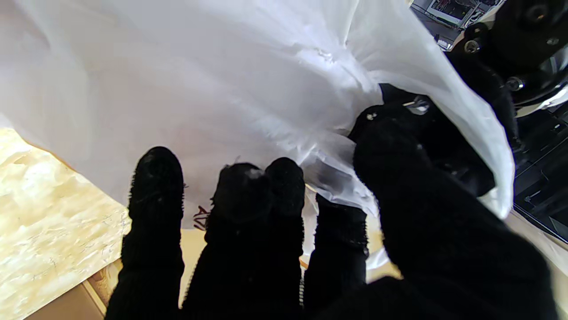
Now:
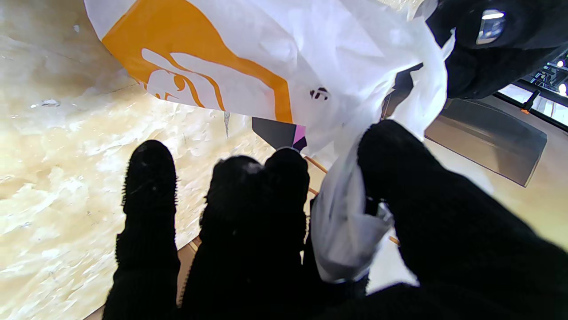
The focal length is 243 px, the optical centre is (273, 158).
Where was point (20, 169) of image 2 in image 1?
out of view
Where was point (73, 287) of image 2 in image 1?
out of view
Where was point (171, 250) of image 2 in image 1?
on the gripper
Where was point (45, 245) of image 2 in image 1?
out of view
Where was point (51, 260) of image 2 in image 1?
out of view
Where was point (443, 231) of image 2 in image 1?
on the gripper
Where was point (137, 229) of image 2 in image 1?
on the gripper
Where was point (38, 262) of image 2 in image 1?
out of view
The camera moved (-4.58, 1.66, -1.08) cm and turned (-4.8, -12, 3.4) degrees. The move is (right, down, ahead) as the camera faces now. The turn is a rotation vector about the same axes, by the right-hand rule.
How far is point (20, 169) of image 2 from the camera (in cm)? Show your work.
Match in image 1: out of view, so can't triangulate
Depth by eye ~ 17.1 cm
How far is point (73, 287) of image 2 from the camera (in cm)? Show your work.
Match in image 1: out of view, so can't triangulate
Depth by eye ~ 29.5 cm
